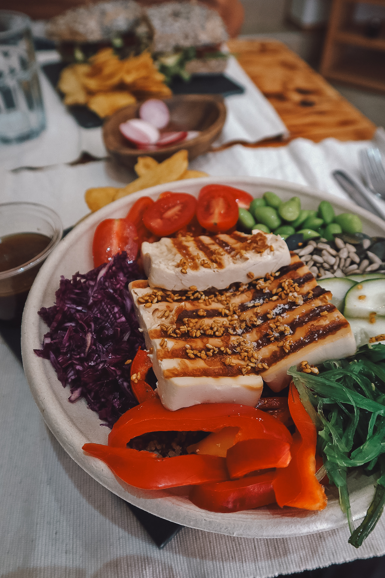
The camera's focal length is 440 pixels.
Compute the norm of the vector from the sliced cherry tomato near (169, 213) to the point at (340, 374). [cm] Return JSON.
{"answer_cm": 12.9}
Compute the norm of the vector from the nacho chip near (158, 174) to the shredded red cabbage near (95, 337). [cm] Return JSON.
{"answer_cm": 13.1}
Compute the norm of the vector from the wooden bowl near (180, 119) to the radish slice near (140, 132). [cm] Return JSON.
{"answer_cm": 5.3}
Compute the norm of the vector from the point at (252, 306) to the point at (366, 193). [cm] Return JSON.
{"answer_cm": 17.2}
Depth check: which is nearer the camera, the sliced cherry tomato near (169, 213) or the nacho chip near (158, 174)? Return JSON.
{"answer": "sliced cherry tomato"}
How far from the camera would you say the radish slice near (140, 132) is (cm)? Return JSON.
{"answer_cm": 34.5}
From this vantage point, how far off is the point at (366, 193) (cm)? Return JSON.
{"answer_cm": 33.2}
How far does the point at (252, 306) lie from the point of view of this shot (cm)? Return JSON.
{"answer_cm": 21.9}
